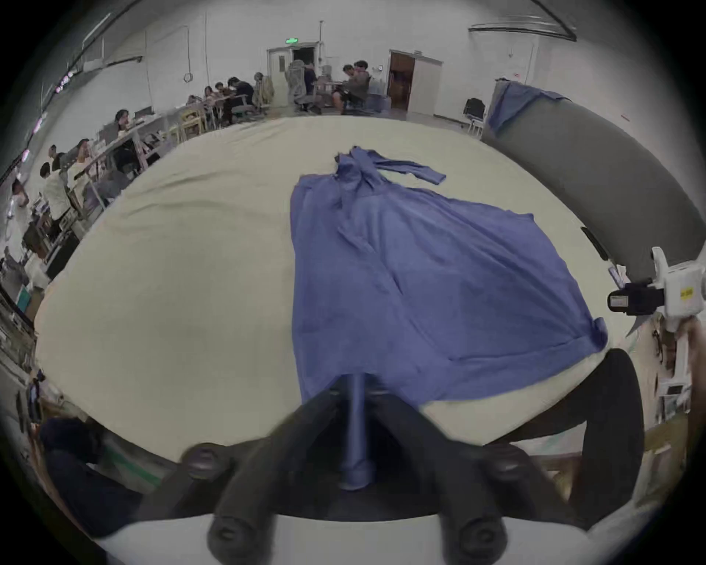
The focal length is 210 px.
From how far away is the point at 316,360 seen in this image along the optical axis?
18.3cm

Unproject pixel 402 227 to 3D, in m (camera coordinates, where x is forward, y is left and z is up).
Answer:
(0.303, -0.073, 0.084)

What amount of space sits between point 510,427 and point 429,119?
707.0cm

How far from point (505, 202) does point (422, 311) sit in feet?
1.569

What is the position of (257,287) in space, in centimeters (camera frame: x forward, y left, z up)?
(23.1, 11.4, -0.5)

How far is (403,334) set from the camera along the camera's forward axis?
199 mm

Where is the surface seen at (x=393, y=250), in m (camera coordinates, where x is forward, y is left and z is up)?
(0.270, -0.053, 0.043)

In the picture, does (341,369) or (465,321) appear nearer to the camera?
(341,369)

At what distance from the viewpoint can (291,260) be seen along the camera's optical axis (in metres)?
0.259

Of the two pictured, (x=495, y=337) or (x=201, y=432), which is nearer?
(x=201, y=432)

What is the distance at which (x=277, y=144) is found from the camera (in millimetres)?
576

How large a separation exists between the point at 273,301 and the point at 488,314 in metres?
0.257

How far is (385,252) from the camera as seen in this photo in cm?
26.7

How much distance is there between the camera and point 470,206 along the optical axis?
382 millimetres

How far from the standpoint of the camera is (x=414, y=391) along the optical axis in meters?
0.169

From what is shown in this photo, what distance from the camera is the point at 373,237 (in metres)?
0.283

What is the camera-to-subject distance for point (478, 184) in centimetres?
48.7

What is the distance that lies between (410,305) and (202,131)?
558.0 centimetres

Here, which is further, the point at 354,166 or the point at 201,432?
the point at 354,166

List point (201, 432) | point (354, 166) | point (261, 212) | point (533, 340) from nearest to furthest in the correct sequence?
point (201, 432)
point (533, 340)
point (261, 212)
point (354, 166)

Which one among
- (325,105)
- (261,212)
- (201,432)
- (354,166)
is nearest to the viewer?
(201,432)

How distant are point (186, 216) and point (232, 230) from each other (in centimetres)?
14.9

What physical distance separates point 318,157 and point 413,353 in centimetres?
52.3
